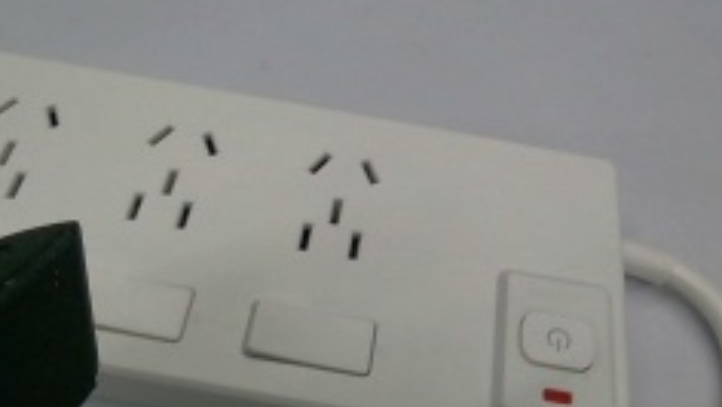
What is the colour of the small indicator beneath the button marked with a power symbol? Red.
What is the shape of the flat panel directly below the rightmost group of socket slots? The panel is rectangular with slightly rounded corners.
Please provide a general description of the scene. A white power strip with several sockets lies on a plain, pale surface. It has a button marked with a power symbol near its right end, where a white cable emerges. A dark object is partly visible at the lower left edge of the view.
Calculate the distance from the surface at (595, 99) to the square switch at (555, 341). ~11.4 centimeters
